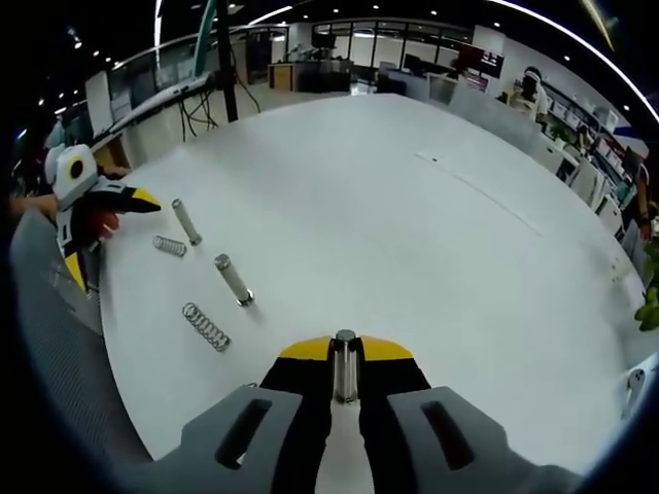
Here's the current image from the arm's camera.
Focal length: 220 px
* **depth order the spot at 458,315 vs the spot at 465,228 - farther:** the spot at 465,228
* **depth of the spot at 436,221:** 25.6 centimetres
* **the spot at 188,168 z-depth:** 33.3 centimetres
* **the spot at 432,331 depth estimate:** 16.2 centimetres
